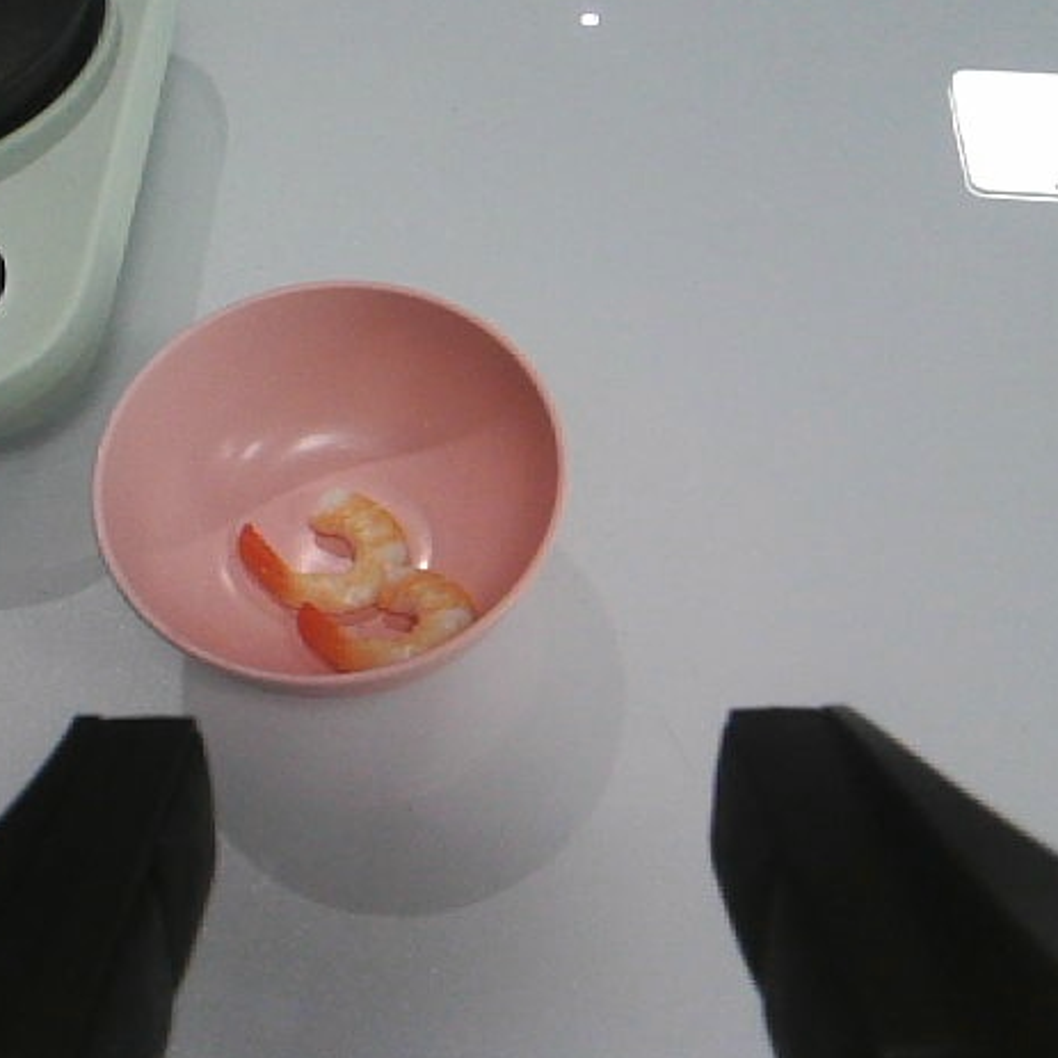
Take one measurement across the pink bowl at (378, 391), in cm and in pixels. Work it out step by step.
Actual span: about 13.1 cm
Edge pixels: (94, 489), (563, 489)
Apparent span = 563 - 94 = 469 px
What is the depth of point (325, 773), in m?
0.34
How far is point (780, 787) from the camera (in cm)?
9.9
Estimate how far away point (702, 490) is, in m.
0.38
